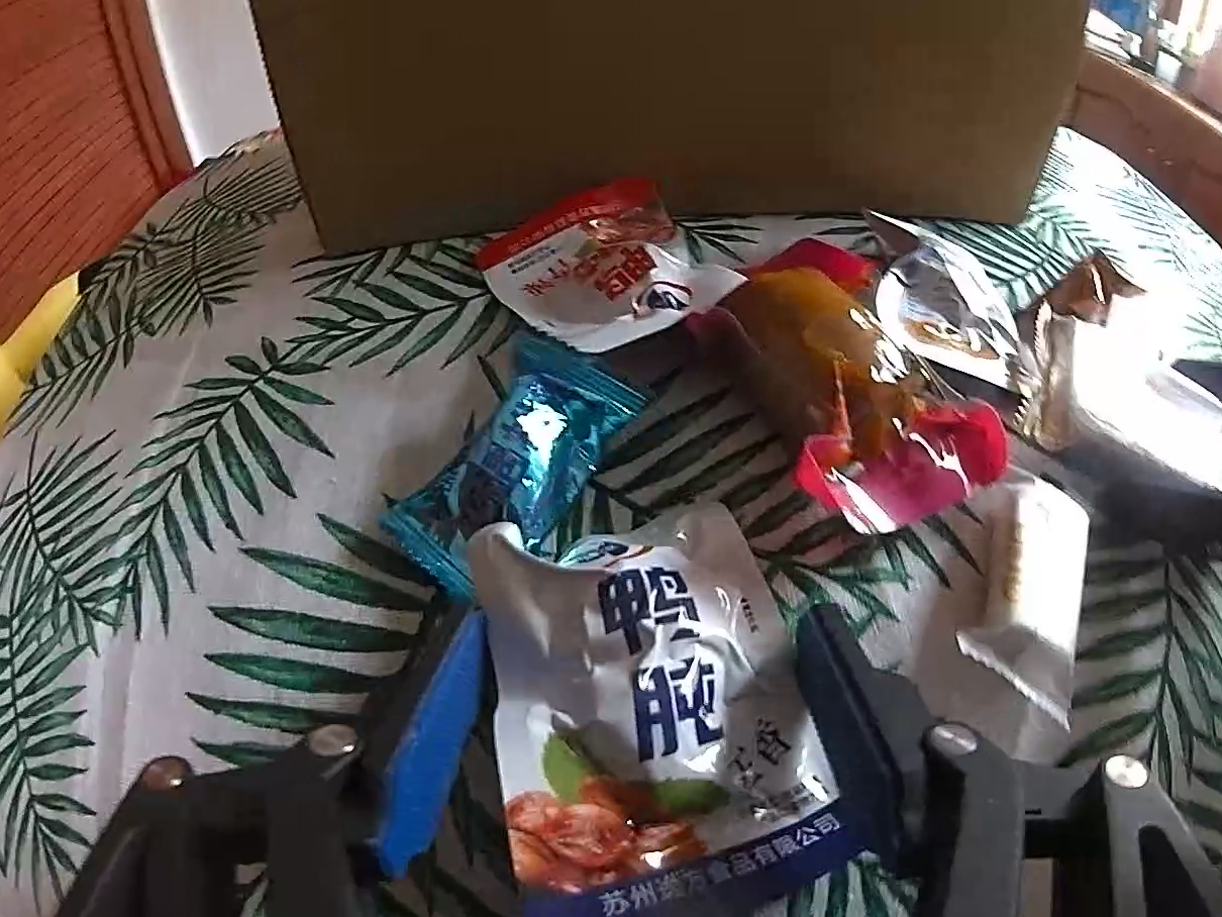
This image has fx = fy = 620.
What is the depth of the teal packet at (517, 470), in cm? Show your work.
Physical size ≈ 2.7 cm
Opposite edges: (472, 437), (567, 507)
Apparent size = √((567 − 472)² + (507 − 437)²) = 118 px
Depth = focal length × physical size ÷ apparent size = 620 × 2.7 ÷ 118 = 14.2 cm
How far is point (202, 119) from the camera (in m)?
1.435
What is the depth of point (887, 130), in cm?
19.7
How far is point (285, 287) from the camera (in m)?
0.203
